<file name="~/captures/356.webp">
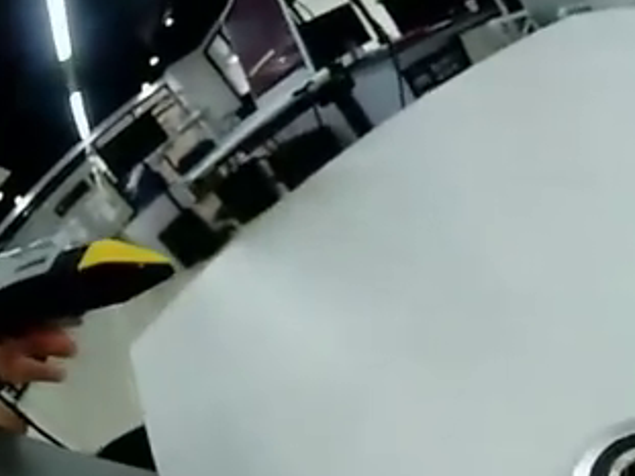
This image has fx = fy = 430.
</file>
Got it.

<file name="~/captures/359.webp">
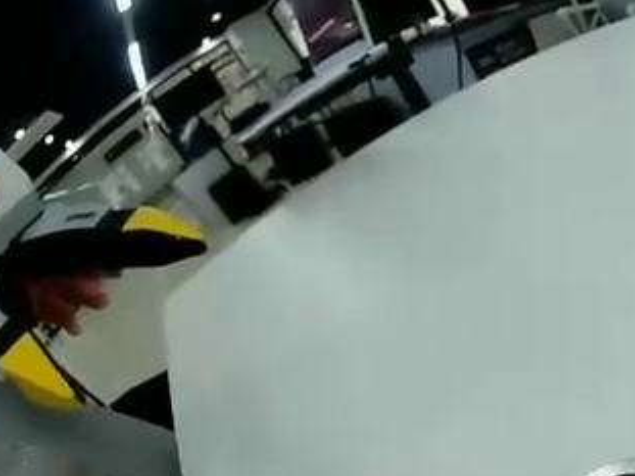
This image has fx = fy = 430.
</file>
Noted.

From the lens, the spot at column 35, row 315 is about 24.9 cm away.
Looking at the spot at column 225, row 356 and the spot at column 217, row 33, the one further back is the spot at column 217, row 33.
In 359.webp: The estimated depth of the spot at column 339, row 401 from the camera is 20.0 cm.
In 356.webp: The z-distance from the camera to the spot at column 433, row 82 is 206.2 cm.
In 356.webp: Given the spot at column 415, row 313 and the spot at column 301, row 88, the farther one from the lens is the spot at column 301, row 88.
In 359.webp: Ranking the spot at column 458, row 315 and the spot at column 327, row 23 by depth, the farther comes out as the spot at column 327, row 23.
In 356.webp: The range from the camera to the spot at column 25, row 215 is 463.3 cm.
